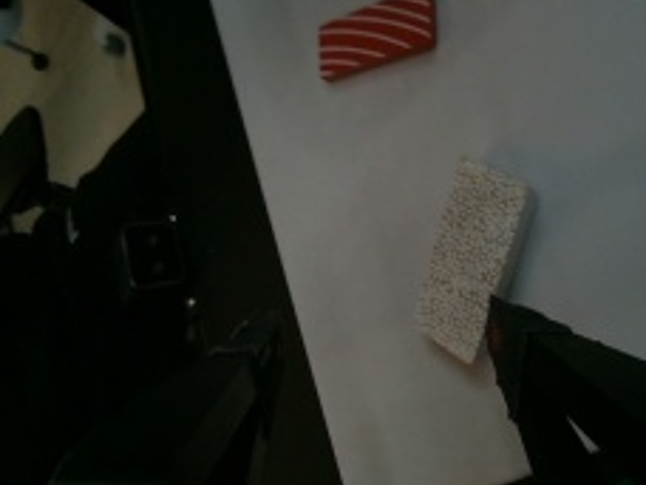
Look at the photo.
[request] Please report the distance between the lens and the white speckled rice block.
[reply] approx. 22.2 cm
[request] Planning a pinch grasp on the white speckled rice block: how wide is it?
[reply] approx. 3.9 cm
